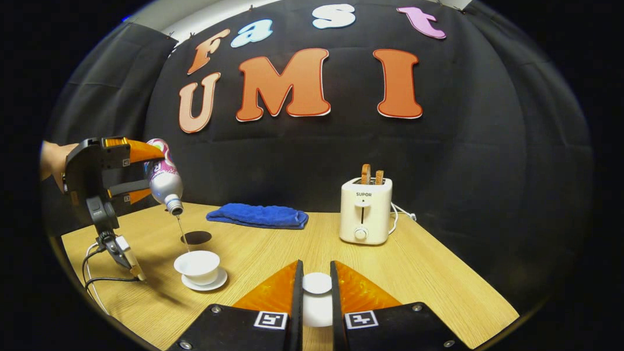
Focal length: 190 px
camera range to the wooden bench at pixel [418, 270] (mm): 270
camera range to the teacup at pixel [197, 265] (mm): 232
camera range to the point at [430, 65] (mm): 425
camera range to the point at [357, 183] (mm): 501
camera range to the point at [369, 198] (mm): 384
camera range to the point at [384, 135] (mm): 545
